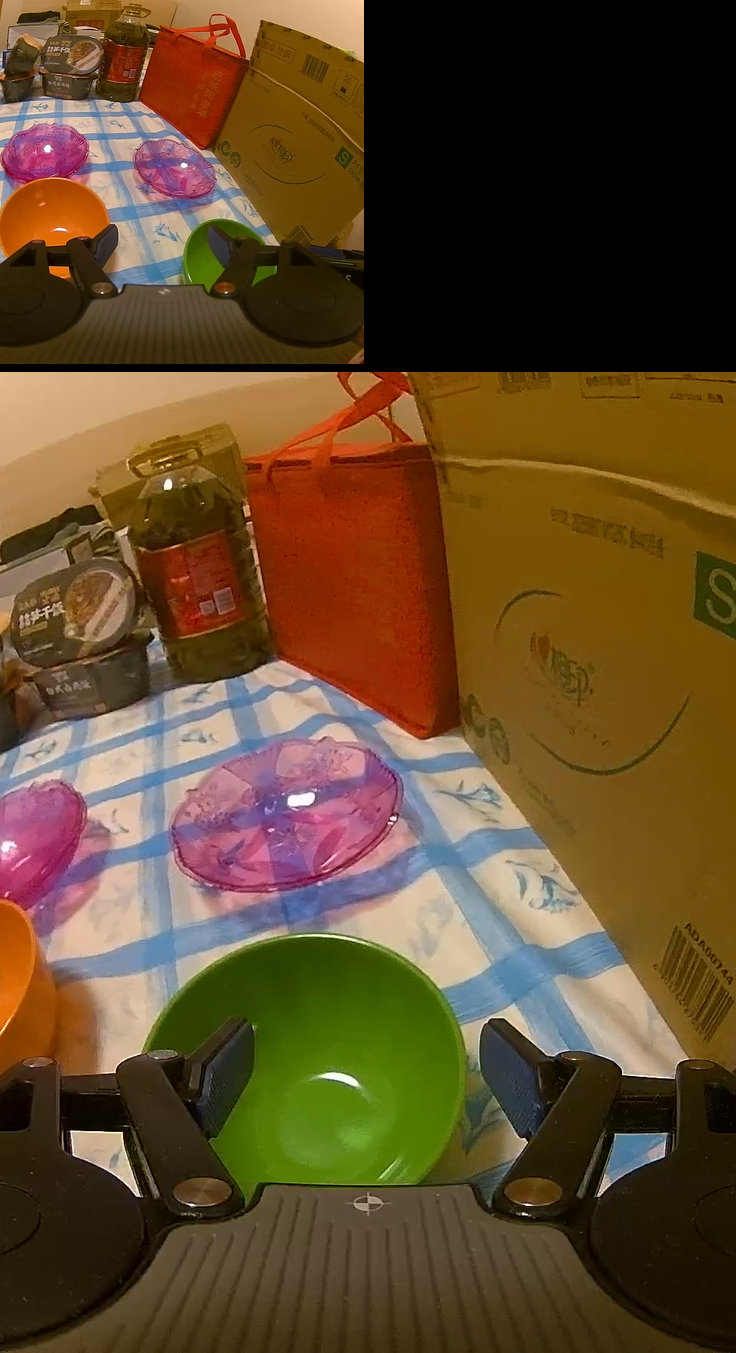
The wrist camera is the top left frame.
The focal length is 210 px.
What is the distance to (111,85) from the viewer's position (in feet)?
2.009

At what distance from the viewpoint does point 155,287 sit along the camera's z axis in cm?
6.1

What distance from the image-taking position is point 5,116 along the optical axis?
408 millimetres

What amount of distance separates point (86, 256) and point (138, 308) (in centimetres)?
4.0

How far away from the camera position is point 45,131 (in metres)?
0.382

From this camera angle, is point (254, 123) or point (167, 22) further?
point (167, 22)

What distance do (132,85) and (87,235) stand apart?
548mm

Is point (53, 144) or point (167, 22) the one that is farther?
point (167, 22)

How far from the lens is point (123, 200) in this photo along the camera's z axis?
37.4 centimetres

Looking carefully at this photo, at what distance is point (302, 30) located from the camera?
782mm

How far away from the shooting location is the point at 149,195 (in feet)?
1.329

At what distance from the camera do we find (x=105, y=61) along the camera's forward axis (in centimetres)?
56.4

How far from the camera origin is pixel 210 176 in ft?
1.518

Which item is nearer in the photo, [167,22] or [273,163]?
[273,163]

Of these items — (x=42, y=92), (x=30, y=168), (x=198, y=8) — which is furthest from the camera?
(x=198, y=8)

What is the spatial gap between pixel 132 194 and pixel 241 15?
4.697 ft

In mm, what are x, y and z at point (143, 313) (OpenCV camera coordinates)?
(-10, 37, 49)

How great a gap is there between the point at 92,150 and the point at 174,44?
1.286 feet

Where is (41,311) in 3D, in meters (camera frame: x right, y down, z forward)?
(-0.039, 0.037, 0.041)

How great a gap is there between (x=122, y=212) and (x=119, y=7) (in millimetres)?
1581

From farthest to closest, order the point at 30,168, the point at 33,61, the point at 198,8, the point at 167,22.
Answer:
the point at 167,22, the point at 198,8, the point at 33,61, the point at 30,168

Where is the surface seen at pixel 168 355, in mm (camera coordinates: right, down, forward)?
(-2, 40, 36)

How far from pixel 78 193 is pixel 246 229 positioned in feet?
0.863
